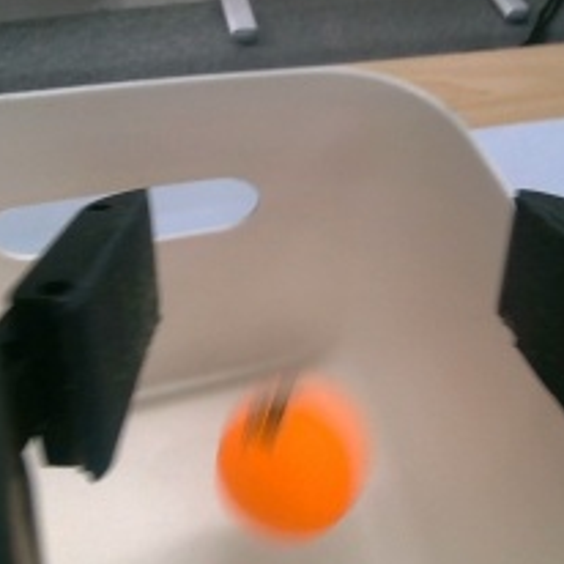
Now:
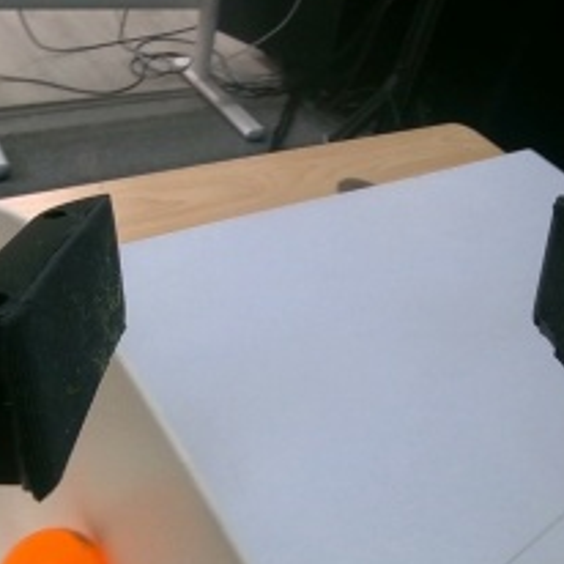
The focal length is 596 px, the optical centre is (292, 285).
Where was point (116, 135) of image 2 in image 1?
[364, 4]
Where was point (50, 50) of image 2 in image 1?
out of view
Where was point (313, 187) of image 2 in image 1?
out of view
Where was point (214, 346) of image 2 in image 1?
hidden
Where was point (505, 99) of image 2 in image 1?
out of view
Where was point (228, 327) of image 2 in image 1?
hidden
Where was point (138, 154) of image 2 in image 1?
[384, 28]
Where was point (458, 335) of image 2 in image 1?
out of view
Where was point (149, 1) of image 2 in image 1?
out of view
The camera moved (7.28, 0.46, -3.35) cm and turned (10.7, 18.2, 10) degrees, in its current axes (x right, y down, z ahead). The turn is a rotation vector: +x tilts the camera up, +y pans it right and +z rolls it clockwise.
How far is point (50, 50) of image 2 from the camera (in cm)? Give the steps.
Same point in image 1: out of view, so can't triangulate
Estimated depth ≈ 205.9 cm
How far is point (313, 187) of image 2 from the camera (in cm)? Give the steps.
Same point in image 1: out of view, so can't triangulate
Estimated depth ≈ 57.2 cm
